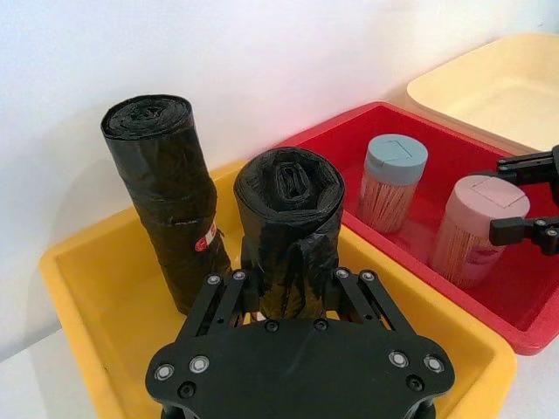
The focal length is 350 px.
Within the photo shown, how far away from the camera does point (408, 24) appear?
1.256 feet

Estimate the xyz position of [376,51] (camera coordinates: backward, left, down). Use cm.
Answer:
(-36.7, -10.6, -17.1)

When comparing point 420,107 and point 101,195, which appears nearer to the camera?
point 101,195

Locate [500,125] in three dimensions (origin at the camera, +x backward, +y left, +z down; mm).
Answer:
(-487, -317, -122)

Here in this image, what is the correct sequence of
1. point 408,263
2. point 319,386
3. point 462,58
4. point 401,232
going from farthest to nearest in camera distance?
1. point 462,58
2. point 401,232
3. point 408,263
4. point 319,386

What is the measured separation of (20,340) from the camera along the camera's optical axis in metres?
0.254

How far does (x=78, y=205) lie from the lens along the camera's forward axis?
23.3cm

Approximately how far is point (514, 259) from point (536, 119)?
31.5 cm

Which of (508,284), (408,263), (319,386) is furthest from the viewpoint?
(508,284)

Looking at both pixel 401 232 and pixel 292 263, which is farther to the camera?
pixel 401 232

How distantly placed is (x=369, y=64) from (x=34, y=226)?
342 millimetres

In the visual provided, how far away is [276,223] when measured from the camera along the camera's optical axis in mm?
134

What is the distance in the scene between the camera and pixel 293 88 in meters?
0.311

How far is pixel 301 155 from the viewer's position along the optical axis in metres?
0.150

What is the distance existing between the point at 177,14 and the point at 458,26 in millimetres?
406

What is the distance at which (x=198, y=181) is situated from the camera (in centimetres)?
19.2

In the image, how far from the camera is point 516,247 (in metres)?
0.311

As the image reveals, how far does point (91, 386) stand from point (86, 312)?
0.086 meters

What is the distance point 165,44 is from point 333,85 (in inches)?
7.24

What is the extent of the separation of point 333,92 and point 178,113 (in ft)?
0.717

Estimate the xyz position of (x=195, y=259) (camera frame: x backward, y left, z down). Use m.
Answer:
(-0.221, 0.054, 0.032)

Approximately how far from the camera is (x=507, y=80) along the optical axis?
565mm

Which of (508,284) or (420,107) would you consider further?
(420,107)
